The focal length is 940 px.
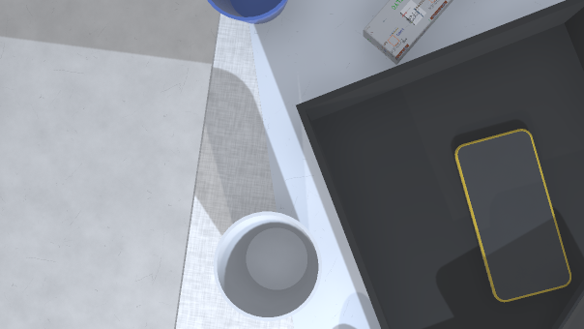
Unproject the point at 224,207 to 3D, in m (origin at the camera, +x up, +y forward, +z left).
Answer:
(-0.041, 0.883, 0.063)

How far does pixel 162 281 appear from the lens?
5.382ft

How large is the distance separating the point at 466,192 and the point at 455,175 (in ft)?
0.063

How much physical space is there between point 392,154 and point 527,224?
5.42 inches

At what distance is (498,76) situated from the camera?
2.844 feet

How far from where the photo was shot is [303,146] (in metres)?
0.880

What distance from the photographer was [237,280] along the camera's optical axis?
83.2 centimetres

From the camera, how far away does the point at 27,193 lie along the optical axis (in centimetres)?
166.2

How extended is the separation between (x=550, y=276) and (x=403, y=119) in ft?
0.636

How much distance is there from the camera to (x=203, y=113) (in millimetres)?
1646

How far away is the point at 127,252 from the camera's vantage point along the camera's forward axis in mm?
1646

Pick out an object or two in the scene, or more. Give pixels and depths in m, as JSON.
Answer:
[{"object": "cup", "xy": [267, 266], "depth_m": 0.874}, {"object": "phone", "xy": [512, 215], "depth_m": 0.854}]

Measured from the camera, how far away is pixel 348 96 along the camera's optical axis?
2.583 ft

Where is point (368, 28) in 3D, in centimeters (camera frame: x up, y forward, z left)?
(12.2, 84.2, -6.9)
